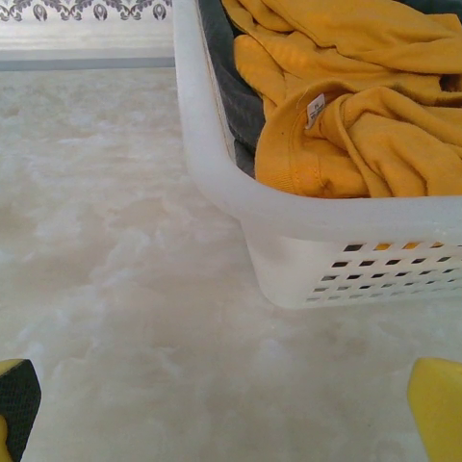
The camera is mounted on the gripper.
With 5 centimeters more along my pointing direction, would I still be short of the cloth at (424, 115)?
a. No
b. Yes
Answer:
b
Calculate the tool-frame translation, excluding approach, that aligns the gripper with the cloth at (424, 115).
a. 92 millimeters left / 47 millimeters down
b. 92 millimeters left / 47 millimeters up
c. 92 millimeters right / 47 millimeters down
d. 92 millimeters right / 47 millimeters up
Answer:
d
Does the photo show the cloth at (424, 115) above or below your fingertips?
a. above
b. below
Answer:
a
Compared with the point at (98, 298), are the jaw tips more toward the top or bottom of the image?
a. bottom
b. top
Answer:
a
